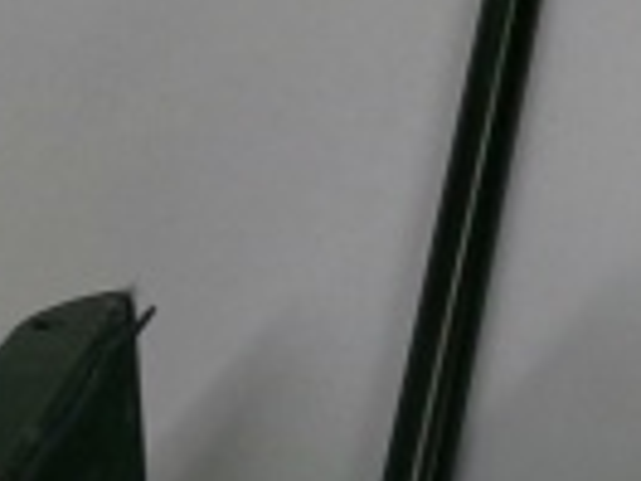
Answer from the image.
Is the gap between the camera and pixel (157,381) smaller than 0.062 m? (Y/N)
N
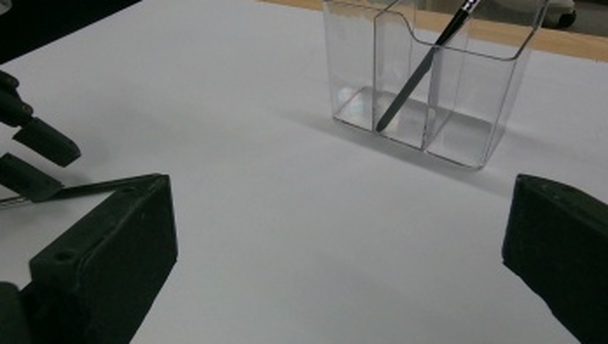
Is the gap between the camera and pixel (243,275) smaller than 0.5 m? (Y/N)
Y
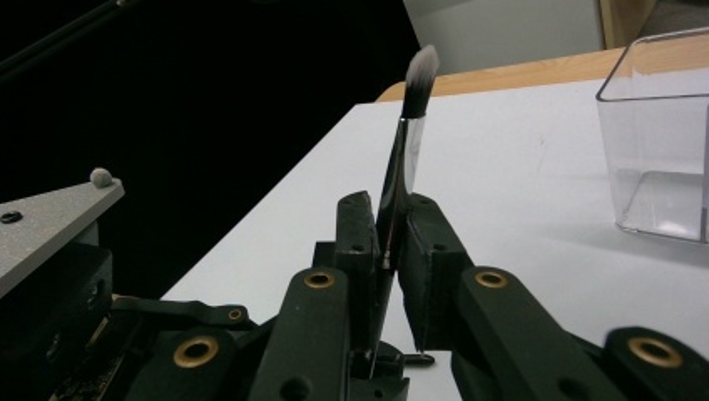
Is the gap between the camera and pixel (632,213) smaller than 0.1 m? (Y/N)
N
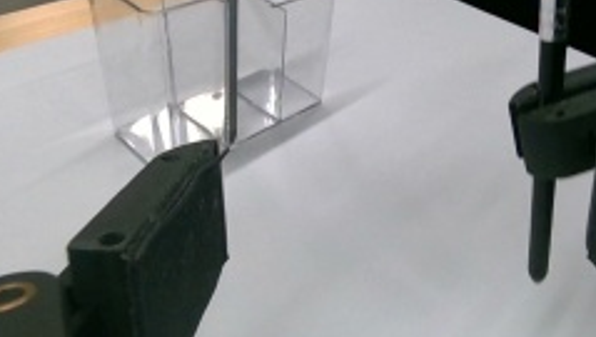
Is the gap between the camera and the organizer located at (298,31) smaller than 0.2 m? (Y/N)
N
